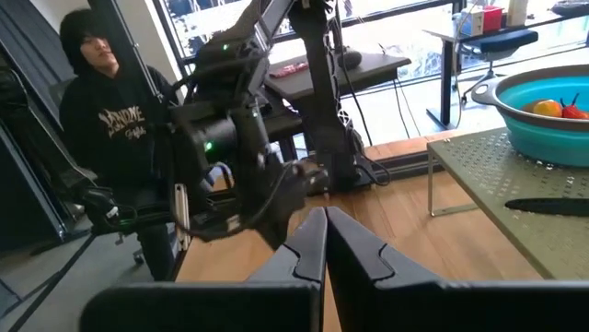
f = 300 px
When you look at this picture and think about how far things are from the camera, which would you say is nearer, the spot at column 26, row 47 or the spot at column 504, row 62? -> the spot at column 26, row 47
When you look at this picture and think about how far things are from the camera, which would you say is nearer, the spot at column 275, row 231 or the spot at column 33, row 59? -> the spot at column 275, row 231
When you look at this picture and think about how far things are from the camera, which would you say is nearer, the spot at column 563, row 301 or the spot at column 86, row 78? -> the spot at column 563, row 301
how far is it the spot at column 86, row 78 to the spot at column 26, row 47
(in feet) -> 4.8 feet
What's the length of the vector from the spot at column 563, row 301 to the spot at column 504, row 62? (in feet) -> 12.5 feet
